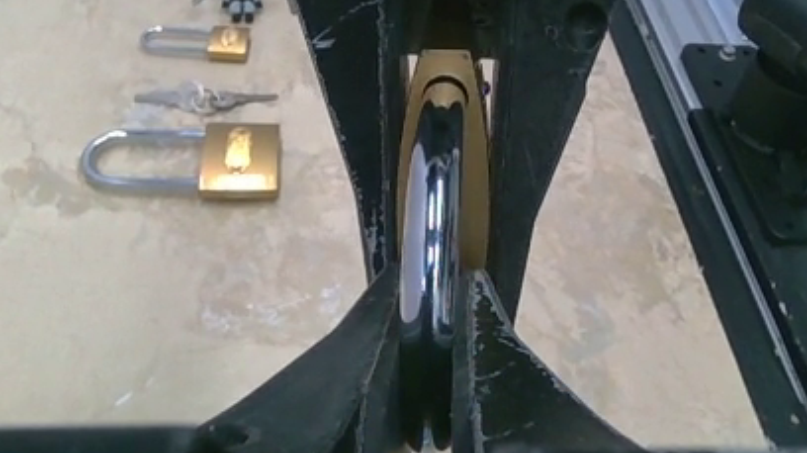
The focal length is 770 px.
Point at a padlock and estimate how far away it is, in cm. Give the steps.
Position in the image: (240, 161)
Endpoints: (80, 161), (279, 161)
Size in pixels = 279 − 80 = 199 px
Real size ≈ 11.6 cm
Distance from the camera = focal length × real size ÷ size in pixels = 770 × 11.6 ÷ 199 = 44.9 cm
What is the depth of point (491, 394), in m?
0.085
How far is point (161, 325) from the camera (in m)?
0.395
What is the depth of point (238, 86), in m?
0.528
